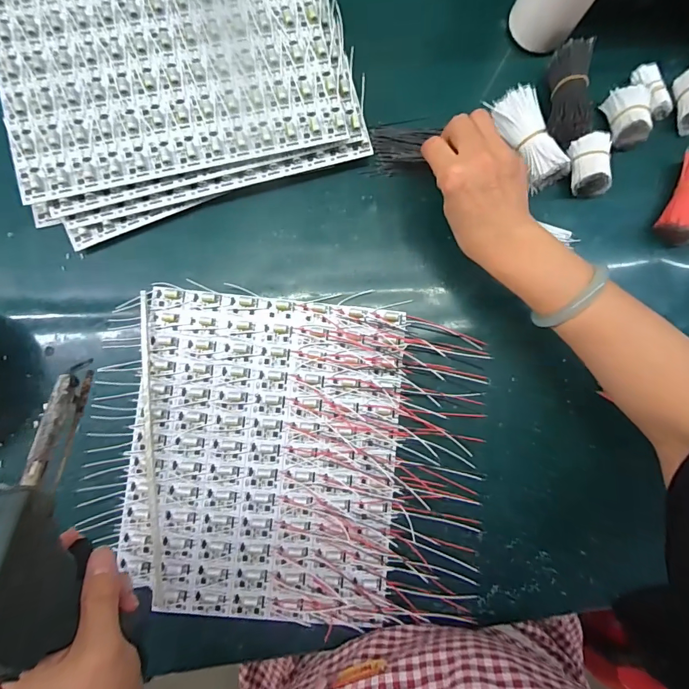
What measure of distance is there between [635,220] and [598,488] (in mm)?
272

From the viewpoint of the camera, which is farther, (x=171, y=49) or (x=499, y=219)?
(x=171, y=49)

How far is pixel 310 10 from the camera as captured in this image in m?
0.382

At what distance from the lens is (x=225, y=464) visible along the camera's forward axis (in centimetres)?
38.8

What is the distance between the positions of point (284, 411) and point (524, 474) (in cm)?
23.9

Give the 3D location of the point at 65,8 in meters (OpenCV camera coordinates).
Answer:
(-0.249, -0.301, 0.370)

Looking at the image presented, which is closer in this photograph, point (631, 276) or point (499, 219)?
point (499, 219)

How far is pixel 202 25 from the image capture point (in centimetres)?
37.9

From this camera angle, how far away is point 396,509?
15.28 inches

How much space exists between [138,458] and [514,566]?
365 mm

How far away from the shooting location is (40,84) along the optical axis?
36.6cm

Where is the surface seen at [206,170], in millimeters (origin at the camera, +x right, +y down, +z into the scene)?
(-126, -159, 378)

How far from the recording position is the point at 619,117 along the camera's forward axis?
0.408m

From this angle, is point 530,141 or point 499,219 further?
point 530,141

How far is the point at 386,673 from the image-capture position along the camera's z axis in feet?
0.954

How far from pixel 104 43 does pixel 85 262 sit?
19.6cm

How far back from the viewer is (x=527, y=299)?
0.353m

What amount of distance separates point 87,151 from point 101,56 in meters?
0.087

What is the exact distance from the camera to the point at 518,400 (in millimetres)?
404

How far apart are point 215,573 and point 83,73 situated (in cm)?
46.4

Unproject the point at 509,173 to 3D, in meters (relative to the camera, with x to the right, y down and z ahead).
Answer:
(0.130, -0.134, 0.325)
